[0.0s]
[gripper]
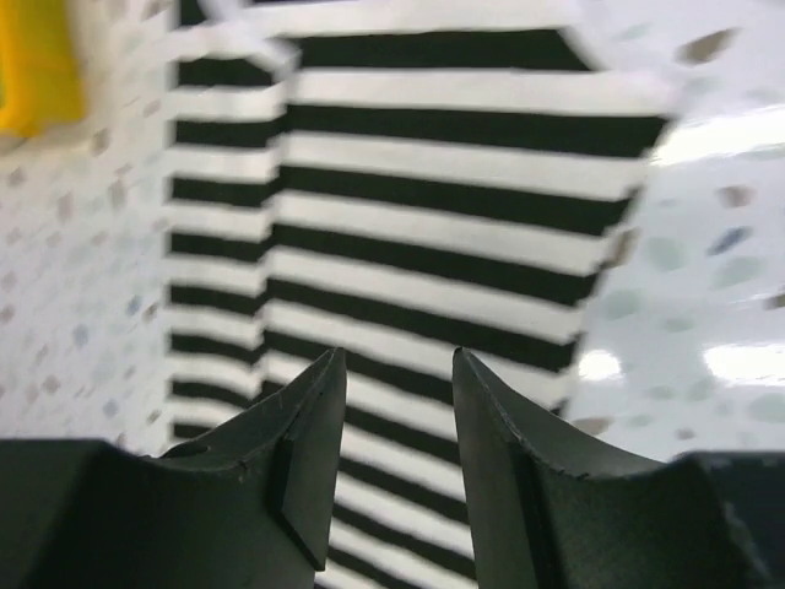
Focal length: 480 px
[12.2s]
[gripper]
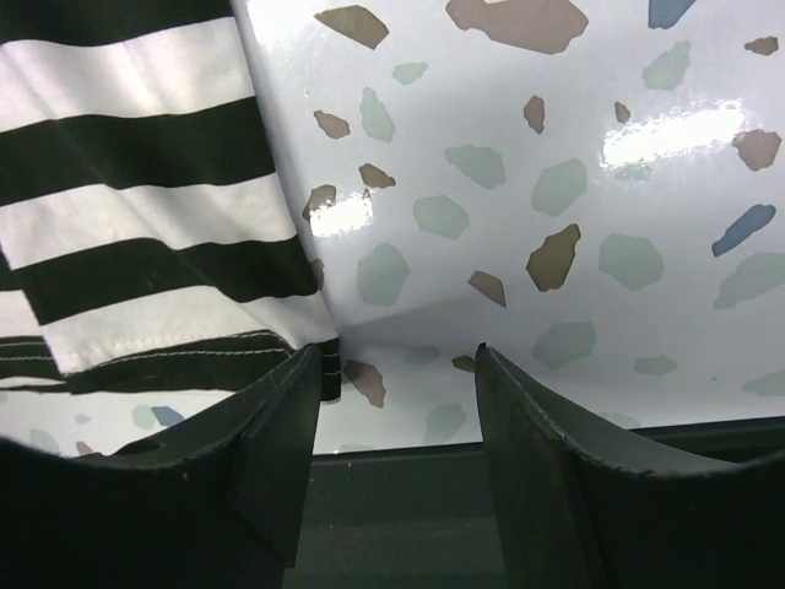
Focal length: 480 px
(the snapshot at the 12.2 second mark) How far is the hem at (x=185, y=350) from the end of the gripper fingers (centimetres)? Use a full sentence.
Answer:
The hem at (x=185, y=350) sits 7.5cm from the gripper's fingertips.
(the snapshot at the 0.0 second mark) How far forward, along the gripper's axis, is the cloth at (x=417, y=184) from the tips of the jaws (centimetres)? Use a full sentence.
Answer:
The axial distance from the jaws to the cloth at (x=417, y=184) is 13.7cm.
